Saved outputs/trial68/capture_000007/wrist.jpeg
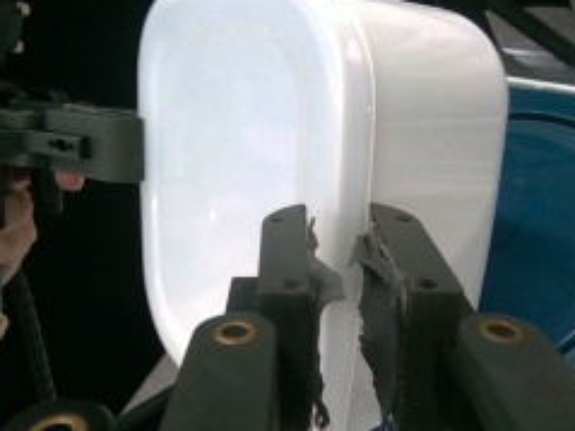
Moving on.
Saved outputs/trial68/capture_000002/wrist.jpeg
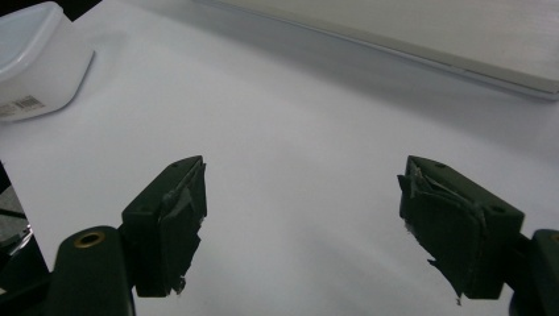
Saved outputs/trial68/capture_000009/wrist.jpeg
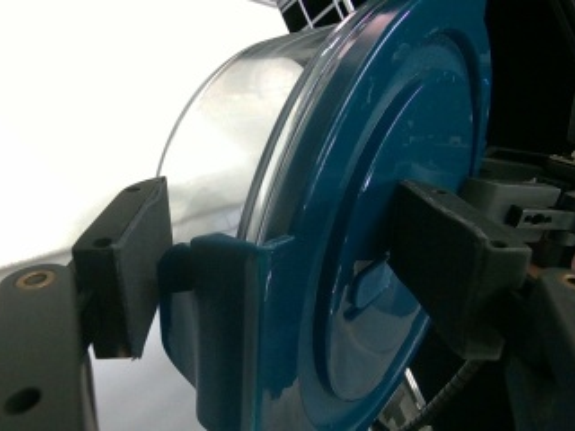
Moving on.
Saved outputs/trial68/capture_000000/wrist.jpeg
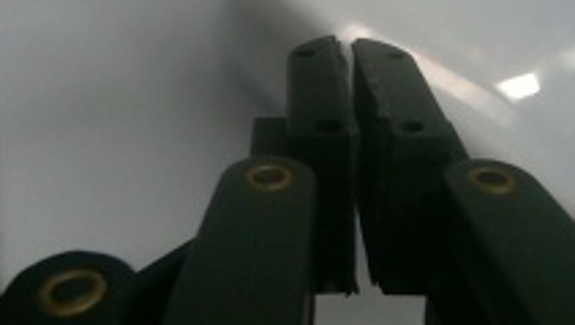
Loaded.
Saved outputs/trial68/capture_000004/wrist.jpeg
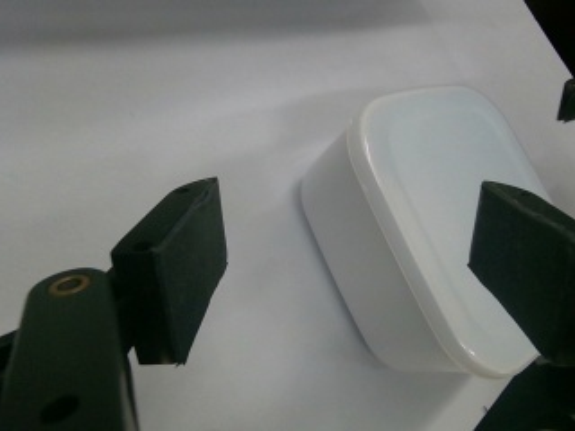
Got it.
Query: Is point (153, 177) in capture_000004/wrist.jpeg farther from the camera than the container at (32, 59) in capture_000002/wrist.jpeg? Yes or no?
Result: no
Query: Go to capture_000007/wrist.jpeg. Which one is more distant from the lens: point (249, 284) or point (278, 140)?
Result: point (278, 140)
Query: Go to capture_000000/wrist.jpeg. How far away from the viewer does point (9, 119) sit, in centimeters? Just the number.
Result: 15.9
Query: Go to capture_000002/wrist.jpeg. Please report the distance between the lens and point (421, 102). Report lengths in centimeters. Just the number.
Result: 20.4
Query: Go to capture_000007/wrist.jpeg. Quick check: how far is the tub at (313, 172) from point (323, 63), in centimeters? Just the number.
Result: 2.2
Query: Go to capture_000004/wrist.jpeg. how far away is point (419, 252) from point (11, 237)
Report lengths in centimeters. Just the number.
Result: 14.3
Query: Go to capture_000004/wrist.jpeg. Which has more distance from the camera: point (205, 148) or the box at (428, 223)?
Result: point (205, 148)
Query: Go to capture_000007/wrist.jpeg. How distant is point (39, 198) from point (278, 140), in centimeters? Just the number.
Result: 16.0
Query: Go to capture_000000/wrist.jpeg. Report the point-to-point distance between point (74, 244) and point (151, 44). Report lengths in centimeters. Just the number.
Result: 5.8
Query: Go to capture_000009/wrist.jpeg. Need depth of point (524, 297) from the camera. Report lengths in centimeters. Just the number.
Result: 7.7
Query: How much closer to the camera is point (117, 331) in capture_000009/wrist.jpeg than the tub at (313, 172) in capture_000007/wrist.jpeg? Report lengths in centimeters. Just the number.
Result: 3.2
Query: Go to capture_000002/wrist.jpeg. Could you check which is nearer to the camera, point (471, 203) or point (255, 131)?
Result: point (471, 203)
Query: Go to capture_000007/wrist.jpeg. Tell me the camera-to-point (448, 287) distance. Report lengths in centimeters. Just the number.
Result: 7.4
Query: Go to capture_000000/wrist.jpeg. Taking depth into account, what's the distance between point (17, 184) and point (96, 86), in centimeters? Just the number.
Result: 3.2
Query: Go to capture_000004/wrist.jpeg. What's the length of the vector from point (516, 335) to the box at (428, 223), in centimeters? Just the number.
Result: 5.7
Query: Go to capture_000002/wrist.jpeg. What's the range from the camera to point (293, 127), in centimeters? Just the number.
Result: 22.4
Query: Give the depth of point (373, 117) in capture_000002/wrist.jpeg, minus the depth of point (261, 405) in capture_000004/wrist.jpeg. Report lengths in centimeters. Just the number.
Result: 5.0
